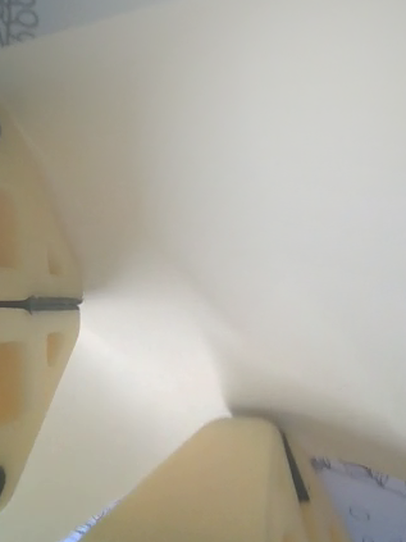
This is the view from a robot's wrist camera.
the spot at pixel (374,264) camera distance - 7.3 cm.
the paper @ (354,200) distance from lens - 6.7 cm.
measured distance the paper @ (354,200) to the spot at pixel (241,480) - 5.1 cm.
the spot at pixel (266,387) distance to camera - 9.9 cm.
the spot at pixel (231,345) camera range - 9.4 cm.
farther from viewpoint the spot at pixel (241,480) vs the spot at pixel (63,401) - The spot at pixel (63,401).
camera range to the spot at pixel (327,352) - 8.7 cm.
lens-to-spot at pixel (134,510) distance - 8.4 cm.
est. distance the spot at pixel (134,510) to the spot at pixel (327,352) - 4.3 cm.
